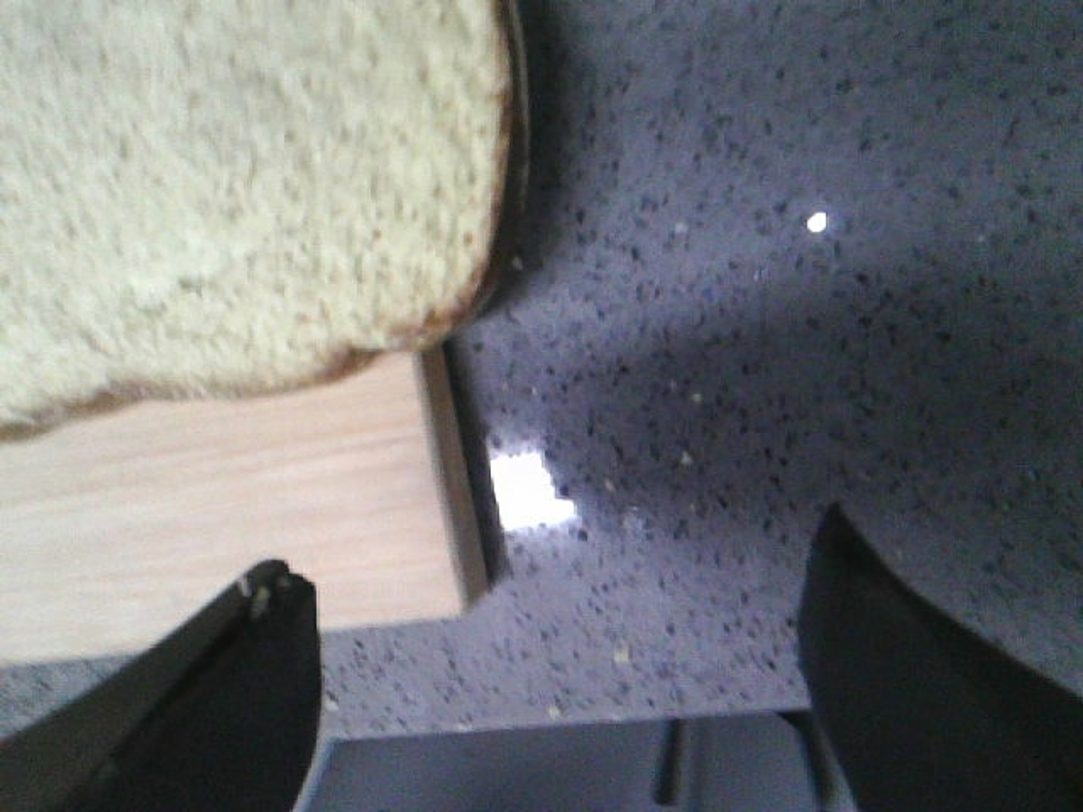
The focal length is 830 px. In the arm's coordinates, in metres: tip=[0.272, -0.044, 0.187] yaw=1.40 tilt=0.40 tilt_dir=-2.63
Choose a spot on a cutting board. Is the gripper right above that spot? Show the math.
Cutting board: pixel (137, 508)
Spot straight below the gripper: (643, 506)
Offset right in the picture ≈ -0.123 m
Offset up in the picture ≈ -0.001 m
Picture right, in the arm's axes = (cos(yaw), sin(yaw)) = (cos(1.40), sin(1.40)) = (0.170, 0.985)
Picture up, in the arm's axes = (-sin(yaw), cos(yaw)) = (-0.985, 0.170)
Move = offset right × picture right + offset up × picture up = -0.123 × (0.170, 0.985) + (-0.001) × (-0.985, 0.170) = (-0.020, -0.121) m
New position = tip + move = (0.272, -0.044) + (-0.020, -0.121) = (0.252, -0.165) m
Length of the move = √((-0.020)² + (-0.121)²) = 0.123 m
Lined up (within 0.02 m)? 0.123 ≥ 0.02, so no
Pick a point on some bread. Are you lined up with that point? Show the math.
Bread: pixel (254, 190)
Spot straight below the gripper: (643, 506)
Offset right in the picture ≈ -0.073 m
Offset up in the picture ≈ 0.071 m
Picture right, in the arm's axes = (cos(yaw), sin(yaw)) = (cos(1.40), sin(1.40)) = (0.170, 0.985)
Picture up, in the arm's axes = (-sin(yaw), cos(yaw)) = (-0.985, 0.170)
Move = offset right × picture right + offset up × picture up = -0.073 × (0.170, 0.985) + 0.071 × (-0.985, 0.170) = (-0.082, -0.060) m
New position = tip + move = (0.272, -0.044) + (-0.082, -0.060) = (0.190, -0.104) m
Length of the move = √((-0.082)² + (-0.060)²) = 0.102 m
Lined up (within 0.02 m)? 0.102 ≥ 0.02, so no
